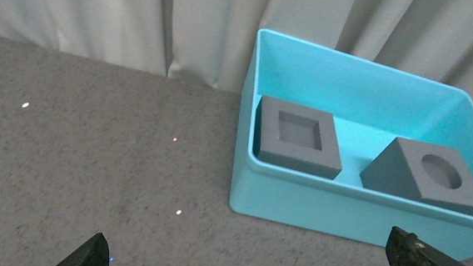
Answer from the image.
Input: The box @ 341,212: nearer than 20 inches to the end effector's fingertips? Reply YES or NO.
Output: YES
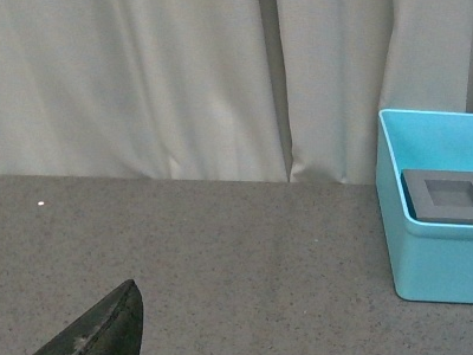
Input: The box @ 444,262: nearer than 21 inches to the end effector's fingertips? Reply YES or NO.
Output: YES
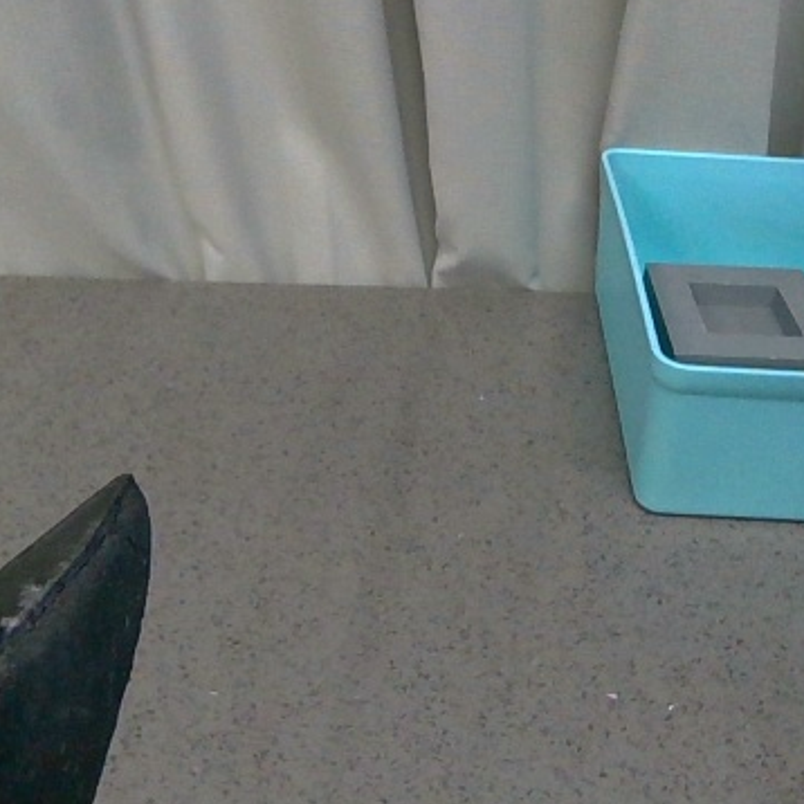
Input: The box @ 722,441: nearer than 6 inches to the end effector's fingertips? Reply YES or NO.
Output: NO
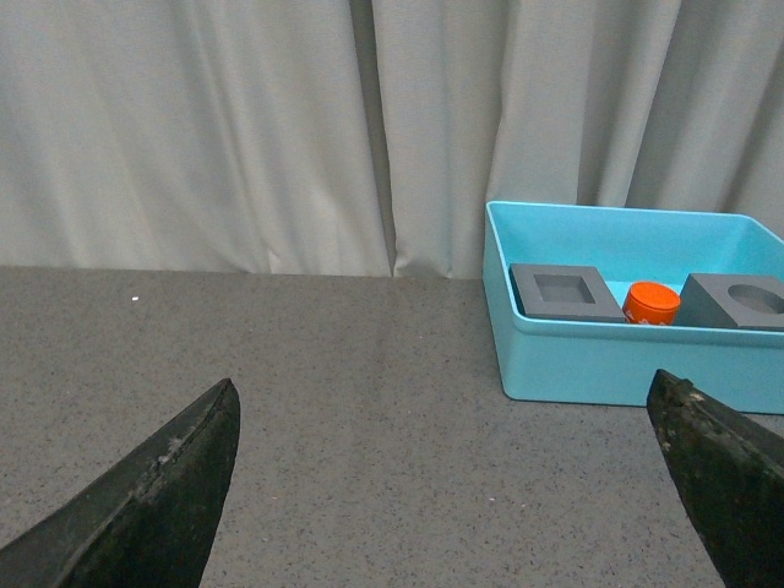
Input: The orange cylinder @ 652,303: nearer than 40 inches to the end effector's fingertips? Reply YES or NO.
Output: YES
